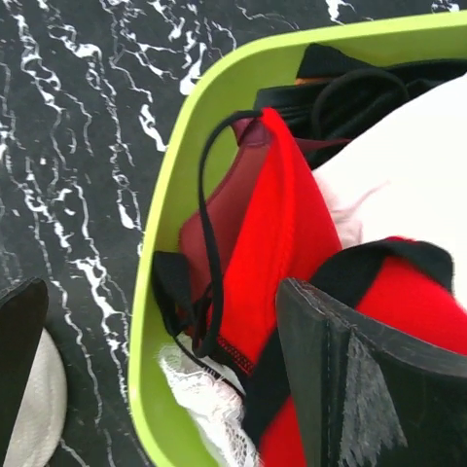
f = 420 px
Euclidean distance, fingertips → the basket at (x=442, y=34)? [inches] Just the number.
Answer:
8.0
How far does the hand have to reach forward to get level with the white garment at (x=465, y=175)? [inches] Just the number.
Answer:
2.2
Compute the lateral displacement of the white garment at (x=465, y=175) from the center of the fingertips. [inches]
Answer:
right 5.4
